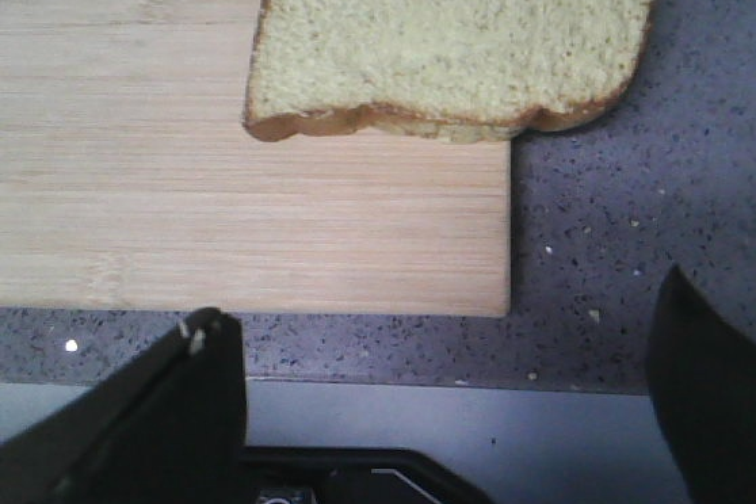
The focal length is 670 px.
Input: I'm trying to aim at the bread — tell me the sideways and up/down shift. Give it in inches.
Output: right: 0.2 / up: 1.7
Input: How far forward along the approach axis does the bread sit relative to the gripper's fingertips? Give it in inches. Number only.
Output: 5.9
